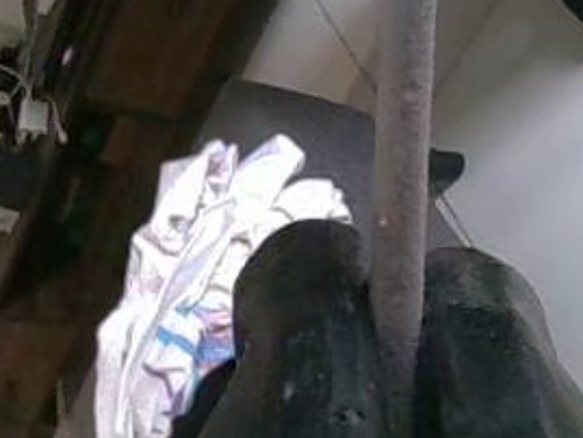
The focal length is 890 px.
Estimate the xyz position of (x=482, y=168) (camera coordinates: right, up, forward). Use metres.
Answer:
(0.251, 0.066, 1.150)

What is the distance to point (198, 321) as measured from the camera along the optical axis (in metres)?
0.732

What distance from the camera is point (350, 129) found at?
945 mm

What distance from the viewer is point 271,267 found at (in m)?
0.082

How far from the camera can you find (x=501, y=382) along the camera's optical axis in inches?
2.66

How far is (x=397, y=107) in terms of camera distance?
0.240 ft

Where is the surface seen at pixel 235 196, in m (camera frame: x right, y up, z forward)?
(-0.052, 0.020, 0.809)

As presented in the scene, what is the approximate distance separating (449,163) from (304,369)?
1.084 meters

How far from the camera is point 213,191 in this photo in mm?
841

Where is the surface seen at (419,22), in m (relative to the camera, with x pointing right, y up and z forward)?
(0.010, 0.016, 0.070)

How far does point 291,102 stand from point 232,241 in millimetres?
249

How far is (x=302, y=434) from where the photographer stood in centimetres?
6.2

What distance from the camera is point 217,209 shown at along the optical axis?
2.652 feet

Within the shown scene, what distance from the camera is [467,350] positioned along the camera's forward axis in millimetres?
71

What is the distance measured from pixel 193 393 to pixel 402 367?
63.1 centimetres
